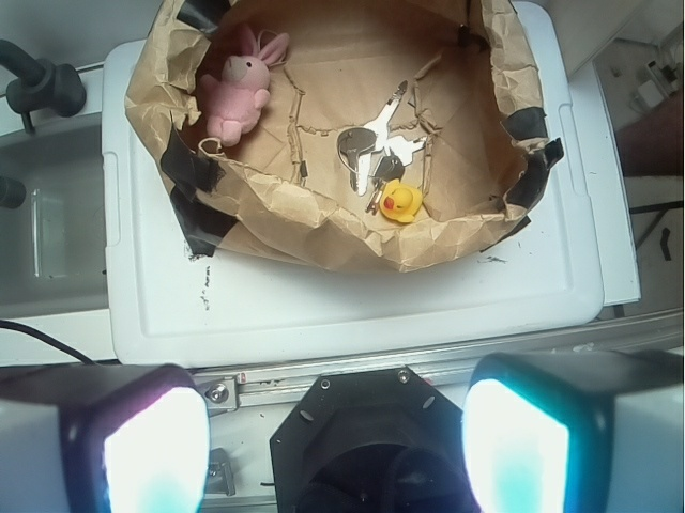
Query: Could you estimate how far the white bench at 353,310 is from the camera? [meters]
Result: 0.285 meters
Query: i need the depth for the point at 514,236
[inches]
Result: 11.3 inches
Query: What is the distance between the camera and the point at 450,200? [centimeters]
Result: 28.7 centimeters
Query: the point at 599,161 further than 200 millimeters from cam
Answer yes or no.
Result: yes
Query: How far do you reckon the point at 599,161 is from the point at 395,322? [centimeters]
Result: 23.0 centimeters
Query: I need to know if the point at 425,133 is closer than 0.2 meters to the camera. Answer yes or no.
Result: no
